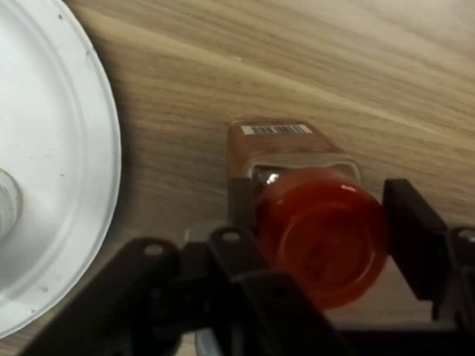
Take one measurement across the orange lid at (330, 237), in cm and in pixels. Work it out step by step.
Real span ≈ 4.4 cm
Endpoints: (273, 184), (375, 279)
Apparent span = sqrt((375 - 273)^2 + (279 - 184)^2) = 139 px
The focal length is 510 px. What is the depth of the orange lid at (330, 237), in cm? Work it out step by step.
Depth = focal length * real span / apparent span = 510 * 4.4 / 139 = 16.1 cm
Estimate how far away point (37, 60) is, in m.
0.242
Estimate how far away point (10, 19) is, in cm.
23.6
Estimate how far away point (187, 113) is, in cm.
25.5
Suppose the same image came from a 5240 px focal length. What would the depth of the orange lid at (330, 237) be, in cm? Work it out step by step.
Depth = focal length * real span / apparent span = 5240 * 4.4 / 139 = 165.9 cm
